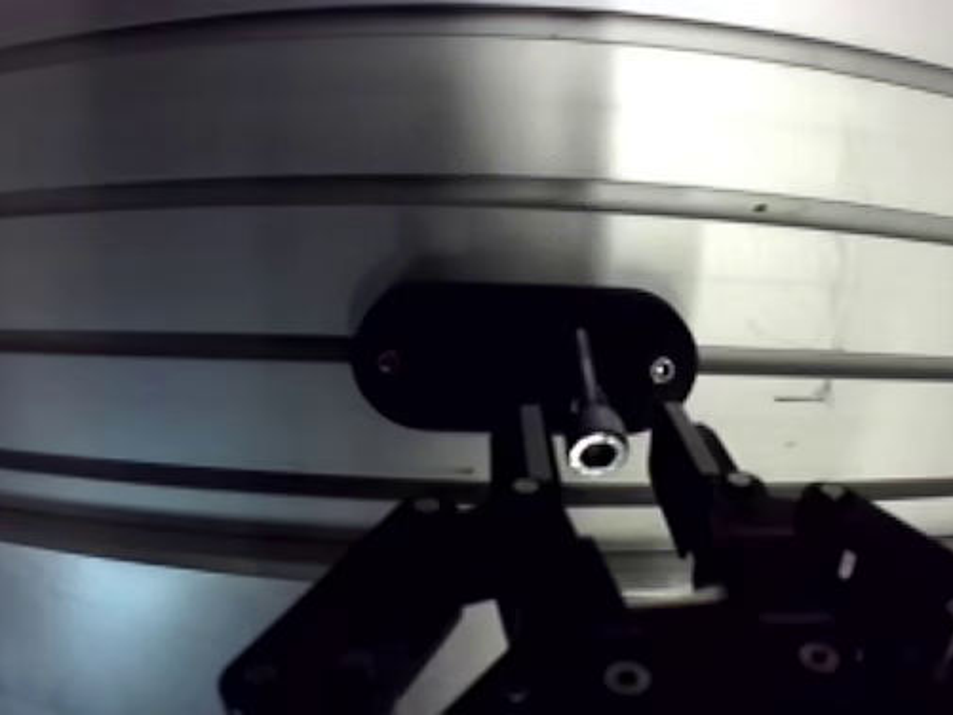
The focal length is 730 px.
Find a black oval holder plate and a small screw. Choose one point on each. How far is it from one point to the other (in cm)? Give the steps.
Black oval holder plate: pixel (463, 356), depth ~ 21.5 cm
Small screw: pixel (662, 367), depth ~ 21.8 cm
Gap in the image plane ~ 6.1 cm
Depth gap = 21.8 - 21.5 = 0.3 cm
Distance = sqrt(gap in the image plane**2 + depth gap**2) = sqrt(6.1**2 + 0.3**2) = 6.1 cm
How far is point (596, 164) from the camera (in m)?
0.20
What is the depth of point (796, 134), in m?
0.20
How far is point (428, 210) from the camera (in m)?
0.21
